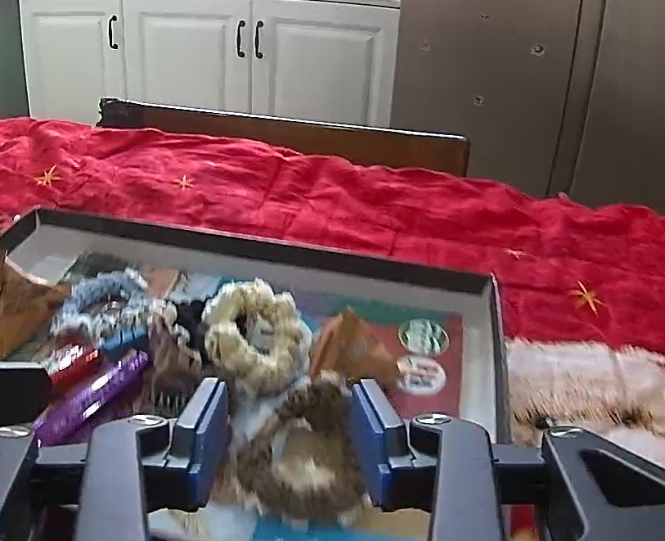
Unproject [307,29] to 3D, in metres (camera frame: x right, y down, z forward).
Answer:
(-0.065, -0.692, 1.663)

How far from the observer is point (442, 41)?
1262 millimetres

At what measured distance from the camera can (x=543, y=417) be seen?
31.8cm

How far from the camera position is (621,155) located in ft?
4.161

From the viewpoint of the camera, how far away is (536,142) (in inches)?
51.75

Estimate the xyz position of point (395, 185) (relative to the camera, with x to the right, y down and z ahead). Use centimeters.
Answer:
(5.6, -7.5, 53.8)

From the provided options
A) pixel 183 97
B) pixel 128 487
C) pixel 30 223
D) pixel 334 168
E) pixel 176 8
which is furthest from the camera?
pixel 183 97

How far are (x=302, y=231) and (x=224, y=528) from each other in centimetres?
26.9

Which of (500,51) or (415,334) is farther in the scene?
(500,51)

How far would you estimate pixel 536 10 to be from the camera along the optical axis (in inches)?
46.17

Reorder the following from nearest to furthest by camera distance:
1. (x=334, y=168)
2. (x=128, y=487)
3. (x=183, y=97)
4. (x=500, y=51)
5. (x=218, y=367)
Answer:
1. (x=128, y=487)
2. (x=218, y=367)
3. (x=334, y=168)
4. (x=500, y=51)
5. (x=183, y=97)

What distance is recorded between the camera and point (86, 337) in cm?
32.1

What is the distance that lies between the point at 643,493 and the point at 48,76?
224.7 centimetres

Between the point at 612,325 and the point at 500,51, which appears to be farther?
the point at 500,51

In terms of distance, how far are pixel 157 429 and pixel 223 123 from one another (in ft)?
2.196

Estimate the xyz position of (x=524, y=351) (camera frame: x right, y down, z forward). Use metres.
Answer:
(0.120, 0.051, 0.365)

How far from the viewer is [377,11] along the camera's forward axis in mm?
1592

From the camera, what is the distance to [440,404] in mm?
316

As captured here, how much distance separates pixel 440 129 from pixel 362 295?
1.054 metres

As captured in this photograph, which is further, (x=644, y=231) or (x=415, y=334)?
(x=644, y=231)

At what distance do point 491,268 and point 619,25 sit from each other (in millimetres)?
1001

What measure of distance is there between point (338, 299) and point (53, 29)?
1.929 m

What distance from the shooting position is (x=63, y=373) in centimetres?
29.9
